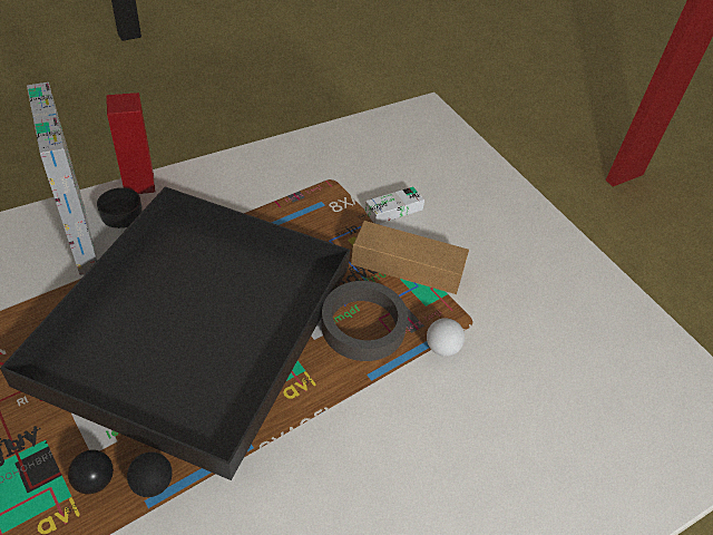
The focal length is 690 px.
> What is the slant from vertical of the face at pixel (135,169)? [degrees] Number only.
0
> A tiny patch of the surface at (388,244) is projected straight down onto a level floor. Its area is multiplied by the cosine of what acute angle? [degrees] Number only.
0
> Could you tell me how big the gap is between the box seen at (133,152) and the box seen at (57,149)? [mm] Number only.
53
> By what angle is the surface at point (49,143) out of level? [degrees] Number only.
0
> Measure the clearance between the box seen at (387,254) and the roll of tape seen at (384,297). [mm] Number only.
38
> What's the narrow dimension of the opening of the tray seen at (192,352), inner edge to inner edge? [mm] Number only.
253
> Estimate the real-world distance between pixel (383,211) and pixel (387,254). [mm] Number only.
96
